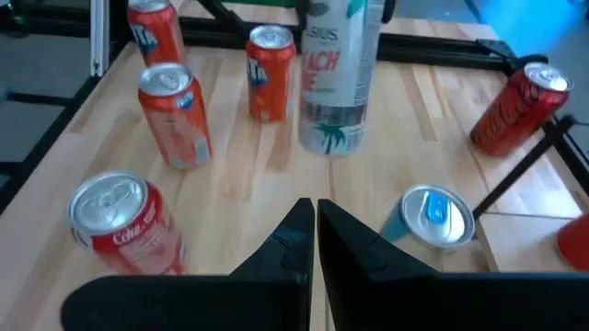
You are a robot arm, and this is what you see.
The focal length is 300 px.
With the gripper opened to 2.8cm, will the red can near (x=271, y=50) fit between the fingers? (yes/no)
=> no
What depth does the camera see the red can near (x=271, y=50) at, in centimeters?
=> Somewhere near 36cm.
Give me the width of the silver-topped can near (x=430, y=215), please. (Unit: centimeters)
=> About 6cm.
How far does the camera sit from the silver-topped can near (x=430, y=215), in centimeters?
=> It's 21cm away.
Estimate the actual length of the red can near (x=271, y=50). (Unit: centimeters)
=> I'd guess 13cm.
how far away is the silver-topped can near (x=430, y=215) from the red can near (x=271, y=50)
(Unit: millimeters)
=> They're about 265mm apart.
